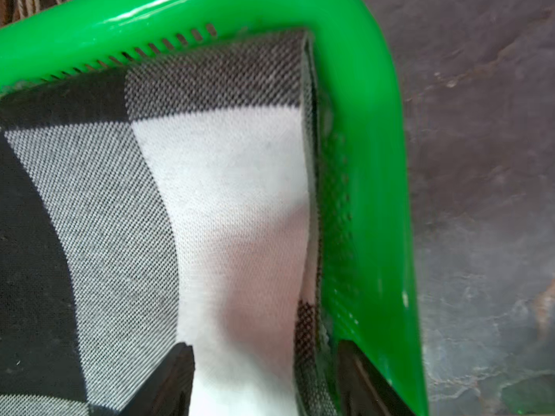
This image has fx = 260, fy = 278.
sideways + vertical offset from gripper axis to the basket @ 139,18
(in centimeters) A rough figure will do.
left 5 cm / up 11 cm

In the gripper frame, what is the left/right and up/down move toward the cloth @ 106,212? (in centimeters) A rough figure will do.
left 8 cm / up 3 cm

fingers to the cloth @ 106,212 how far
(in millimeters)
103 mm

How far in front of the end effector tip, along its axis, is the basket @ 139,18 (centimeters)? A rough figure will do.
7 cm

